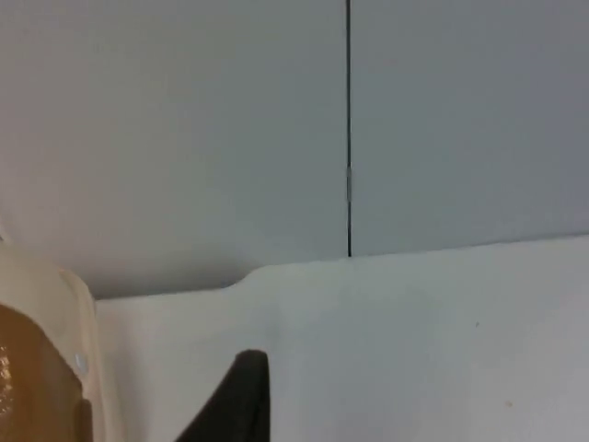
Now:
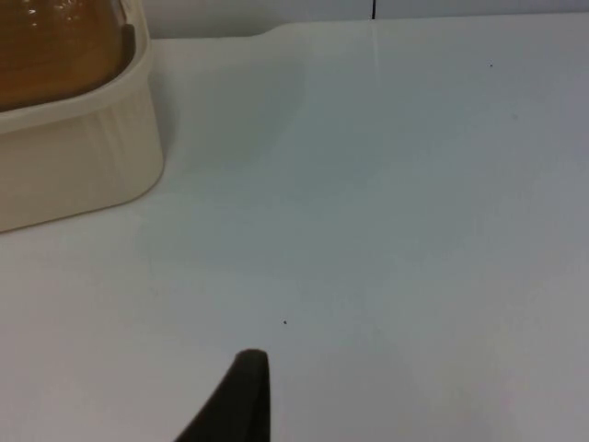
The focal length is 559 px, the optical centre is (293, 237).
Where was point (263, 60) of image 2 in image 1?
[239, 322]
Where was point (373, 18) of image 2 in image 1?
[349, 256]
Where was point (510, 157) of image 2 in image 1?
out of view
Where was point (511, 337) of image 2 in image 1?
out of view
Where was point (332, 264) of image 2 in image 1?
out of view
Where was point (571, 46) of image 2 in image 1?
[559, 287]
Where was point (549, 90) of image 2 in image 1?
[543, 356]
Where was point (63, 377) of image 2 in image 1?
out of view
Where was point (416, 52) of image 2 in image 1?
[398, 302]
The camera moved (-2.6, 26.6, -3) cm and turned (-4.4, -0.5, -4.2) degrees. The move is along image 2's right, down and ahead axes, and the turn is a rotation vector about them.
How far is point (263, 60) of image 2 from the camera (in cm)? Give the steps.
Match in image 1: (239, 322)
Lens distortion: small
Without the rotation = (239, 322) rotated by (4.4, 0.5, 4.2) degrees = (240, 275)
Shift in y = 275 − 60 = 215 px
Pixels from centre = 275 − 237 = 38 px
Depth = (focal length × move down − pixels from centre × move ahead) ÷ shift = (559 × 26.6 − 38 × (-3)) ÷ 215 = (14869.4 − (-114)) ÷ 215 = 14983.4 ÷ 215 = 69.7 cm
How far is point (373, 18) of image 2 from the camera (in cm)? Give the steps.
Match in image 1: (349, 256)
Lens distortion: small
Without the rotation = (349, 256) rotated by (4.4, 0.5, 4.2) degrees = (354, 217)
Shift in y = 217 − 18 = 199 px
Pixels from centre = 217 − 237 = -20 px
Depth = (focal length × move down − pixels from centre × move ahead) ÷ shift = (559 × 26.6 − (-20) × (-3)) ÷ 199 = (14869.4 − 60) ÷ 199 = 14809.4 ÷ 199 = 74.4 cm
